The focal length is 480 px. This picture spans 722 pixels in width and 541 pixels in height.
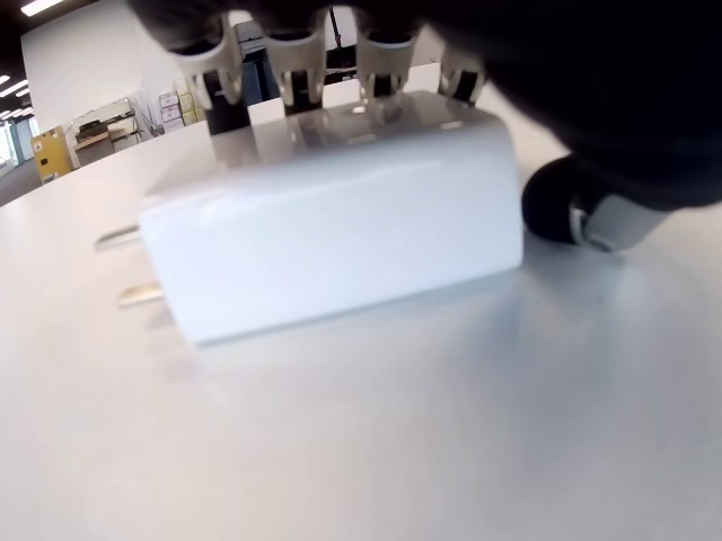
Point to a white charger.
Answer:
(339, 227)

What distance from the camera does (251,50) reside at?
4880 mm
